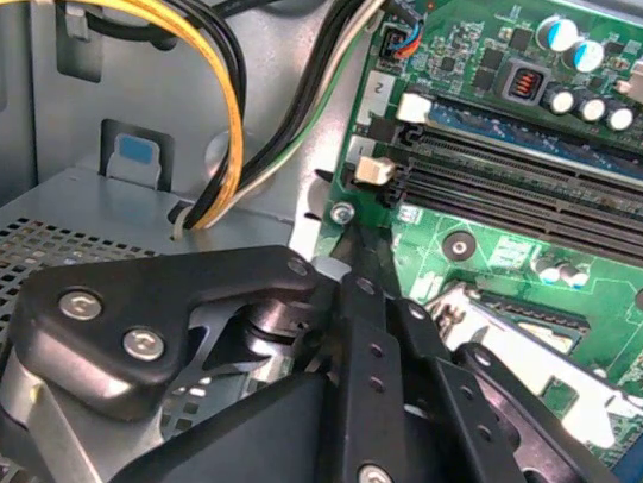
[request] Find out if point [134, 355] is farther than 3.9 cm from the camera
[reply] yes
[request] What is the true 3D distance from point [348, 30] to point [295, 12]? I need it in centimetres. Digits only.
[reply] 2.6
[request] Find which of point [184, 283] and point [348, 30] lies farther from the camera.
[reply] point [348, 30]
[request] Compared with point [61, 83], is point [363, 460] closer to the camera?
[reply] yes
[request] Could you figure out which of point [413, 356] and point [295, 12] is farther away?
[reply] point [295, 12]
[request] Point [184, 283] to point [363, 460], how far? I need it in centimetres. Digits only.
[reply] 4.3
